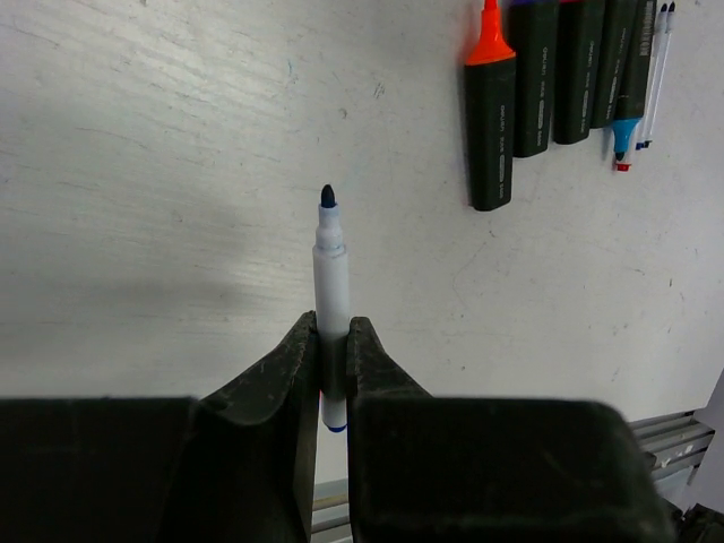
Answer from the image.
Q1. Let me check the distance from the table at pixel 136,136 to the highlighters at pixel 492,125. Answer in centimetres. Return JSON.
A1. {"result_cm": 15.7}

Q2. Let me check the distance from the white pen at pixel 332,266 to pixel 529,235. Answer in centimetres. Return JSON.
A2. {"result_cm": 20.2}

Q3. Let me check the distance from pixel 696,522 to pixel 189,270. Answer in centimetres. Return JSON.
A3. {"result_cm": 51.1}

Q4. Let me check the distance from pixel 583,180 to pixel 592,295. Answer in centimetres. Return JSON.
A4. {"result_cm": 10.0}

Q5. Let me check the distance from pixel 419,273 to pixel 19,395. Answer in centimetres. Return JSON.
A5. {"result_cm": 17.8}

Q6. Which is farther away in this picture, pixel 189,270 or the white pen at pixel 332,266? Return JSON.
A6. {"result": "pixel 189,270"}

